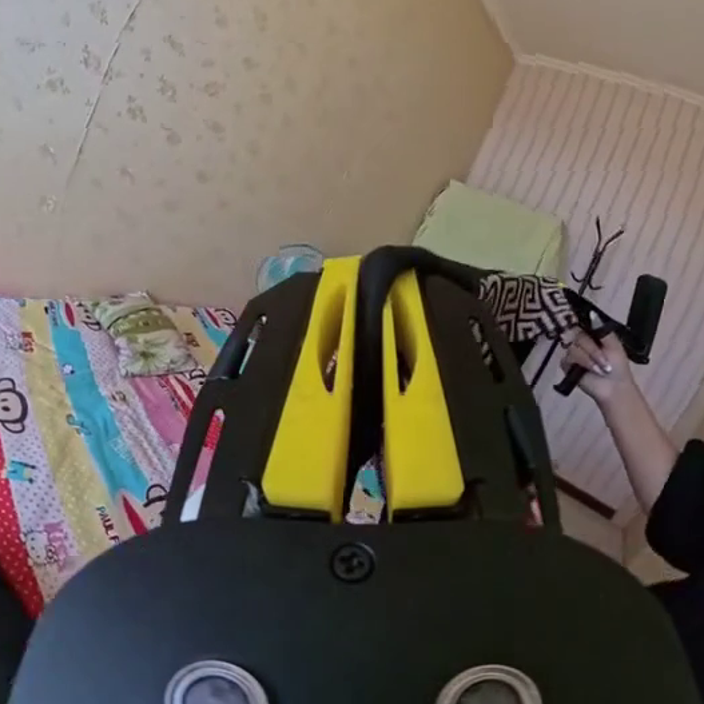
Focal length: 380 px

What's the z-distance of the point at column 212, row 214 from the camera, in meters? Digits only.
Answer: 1.57
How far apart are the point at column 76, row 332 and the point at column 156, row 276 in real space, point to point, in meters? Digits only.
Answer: 0.47
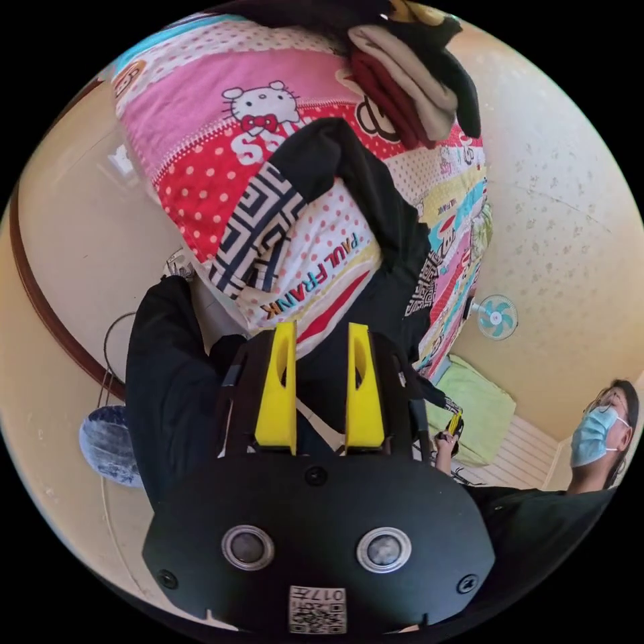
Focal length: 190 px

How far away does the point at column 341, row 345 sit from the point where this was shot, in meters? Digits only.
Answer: 0.46
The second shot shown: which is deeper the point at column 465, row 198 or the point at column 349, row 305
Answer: point at column 465, row 198
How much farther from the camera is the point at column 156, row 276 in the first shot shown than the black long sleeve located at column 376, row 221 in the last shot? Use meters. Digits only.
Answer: 1.22
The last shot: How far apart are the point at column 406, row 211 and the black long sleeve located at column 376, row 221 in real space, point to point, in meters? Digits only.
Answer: 0.12
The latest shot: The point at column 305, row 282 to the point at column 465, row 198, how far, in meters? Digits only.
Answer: 0.99
